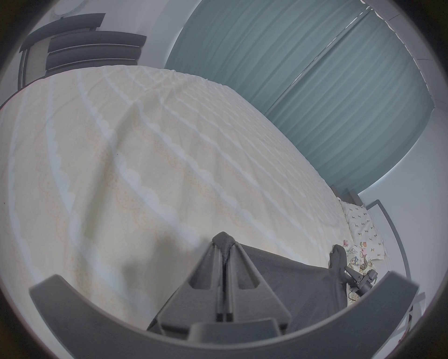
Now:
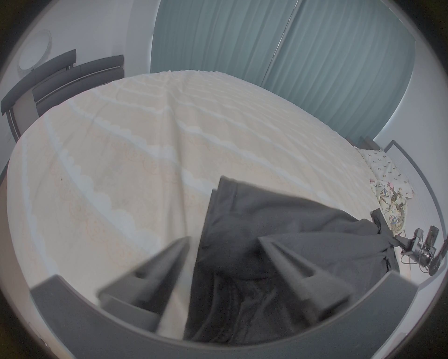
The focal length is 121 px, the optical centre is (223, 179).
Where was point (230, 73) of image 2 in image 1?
[240, 91]
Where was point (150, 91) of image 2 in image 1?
[128, 92]
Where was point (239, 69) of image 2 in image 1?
[250, 90]
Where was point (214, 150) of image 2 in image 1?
[141, 222]
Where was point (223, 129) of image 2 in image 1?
[176, 179]
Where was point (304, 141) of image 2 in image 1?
[285, 200]
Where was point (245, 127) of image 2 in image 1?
[211, 179]
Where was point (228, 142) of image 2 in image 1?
[170, 207]
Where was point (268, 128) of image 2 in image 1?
[246, 180]
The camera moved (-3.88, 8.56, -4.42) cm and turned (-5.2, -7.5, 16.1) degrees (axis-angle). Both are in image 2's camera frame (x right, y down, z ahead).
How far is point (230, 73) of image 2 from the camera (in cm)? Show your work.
Match in image 1: (240, 91)
Lens distortion: too large to triangulate
Depth by eye ≈ 116.7 cm
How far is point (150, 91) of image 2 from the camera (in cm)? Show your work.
Match in image 1: (128, 92)
Lens distortion: too large to triangulate
Depth by eye ≈ 24.7 cm
